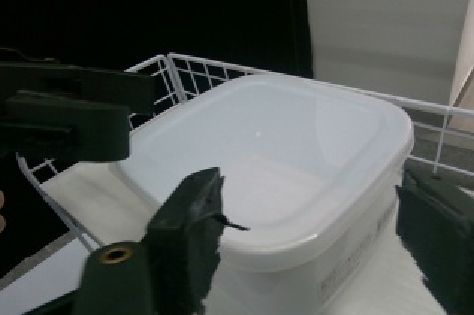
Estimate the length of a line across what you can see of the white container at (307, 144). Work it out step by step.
True size ≈ 13.2 cm
Opposite edges: (205, 93), (369, 257)
Size in pixels = √((369 - 205)² + (257 - 93)²) = 232 px
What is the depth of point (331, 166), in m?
0.13
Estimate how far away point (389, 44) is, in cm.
157.0
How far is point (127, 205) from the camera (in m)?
0.23
